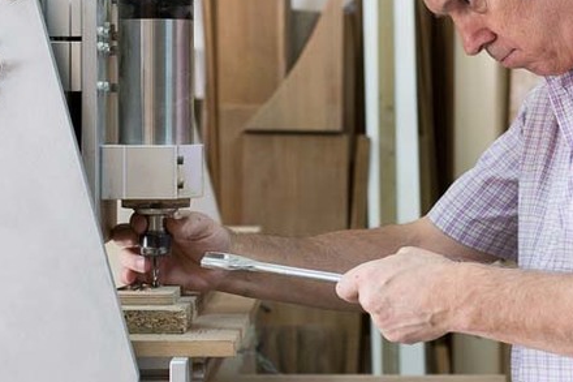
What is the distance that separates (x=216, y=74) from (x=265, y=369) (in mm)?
789

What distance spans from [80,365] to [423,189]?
2.10 metres

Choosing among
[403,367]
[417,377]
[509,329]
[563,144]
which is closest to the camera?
[509,329]

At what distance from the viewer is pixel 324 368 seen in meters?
3.45

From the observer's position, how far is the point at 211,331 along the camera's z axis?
5.26 feet

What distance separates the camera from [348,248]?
2.01 metres

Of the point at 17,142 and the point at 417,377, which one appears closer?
the point at 17,142

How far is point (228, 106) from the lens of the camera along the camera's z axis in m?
3.46

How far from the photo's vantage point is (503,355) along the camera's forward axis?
3.28 m

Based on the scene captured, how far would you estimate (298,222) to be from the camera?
338cm

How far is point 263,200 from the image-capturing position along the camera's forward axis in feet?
11.1

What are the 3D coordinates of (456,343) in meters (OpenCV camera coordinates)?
(0.47, 0.42, 3.59)

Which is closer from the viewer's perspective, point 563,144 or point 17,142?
point 17,142

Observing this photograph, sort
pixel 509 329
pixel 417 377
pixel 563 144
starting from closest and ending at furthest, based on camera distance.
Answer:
pixel 509 329, pixel 563 144, pixel 417 377

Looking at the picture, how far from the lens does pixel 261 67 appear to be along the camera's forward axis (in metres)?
3.49

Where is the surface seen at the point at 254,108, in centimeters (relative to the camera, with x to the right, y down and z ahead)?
(-8, -22, 345)

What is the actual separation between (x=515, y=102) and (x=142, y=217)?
1.64m

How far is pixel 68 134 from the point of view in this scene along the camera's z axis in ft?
4.74

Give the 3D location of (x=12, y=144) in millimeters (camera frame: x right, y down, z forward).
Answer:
(-300, -52, 1448)

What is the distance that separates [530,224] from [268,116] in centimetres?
165

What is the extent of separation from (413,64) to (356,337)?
74cm

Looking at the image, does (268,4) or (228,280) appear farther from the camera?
(268,4)

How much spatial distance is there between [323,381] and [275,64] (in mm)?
1109
